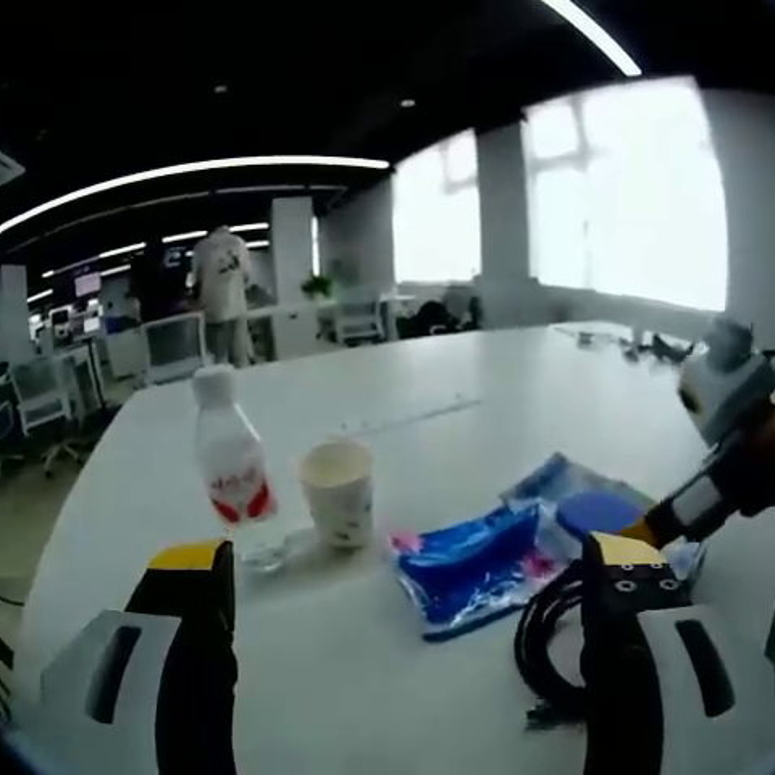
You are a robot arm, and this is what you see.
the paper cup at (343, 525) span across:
5.4cm
